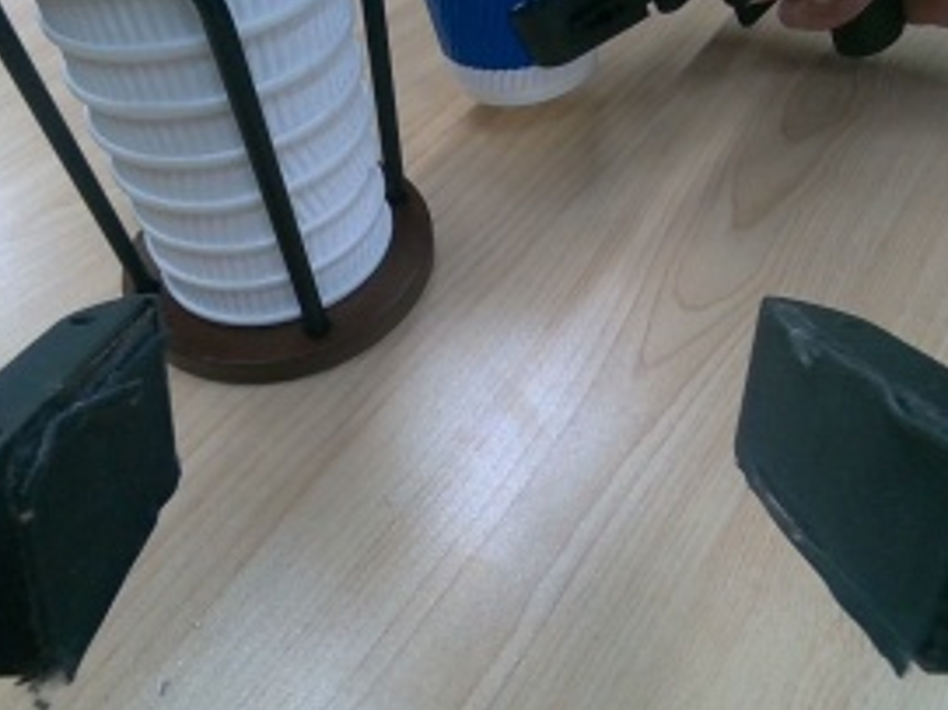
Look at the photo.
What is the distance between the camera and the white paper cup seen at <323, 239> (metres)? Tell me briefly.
0.22 m or so.
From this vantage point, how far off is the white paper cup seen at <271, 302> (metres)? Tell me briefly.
Around 0.23 m.
